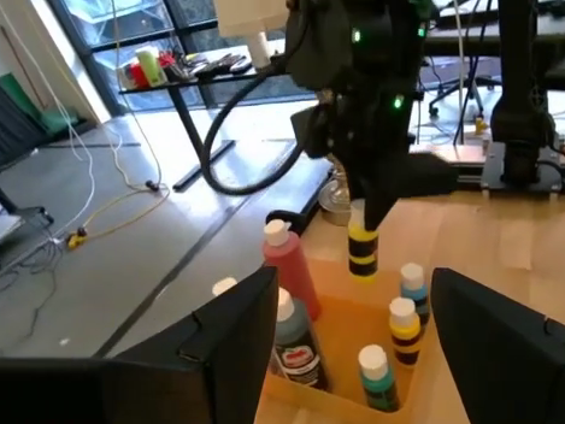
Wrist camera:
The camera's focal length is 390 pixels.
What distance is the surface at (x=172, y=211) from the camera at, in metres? 2.81 meters
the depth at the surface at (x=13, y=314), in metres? 2.31 meters
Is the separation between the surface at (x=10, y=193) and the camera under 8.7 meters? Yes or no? Yes
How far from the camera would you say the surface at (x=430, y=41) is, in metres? 1.09 meters
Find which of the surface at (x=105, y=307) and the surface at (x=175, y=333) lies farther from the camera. The surface at (x=105, y=307)
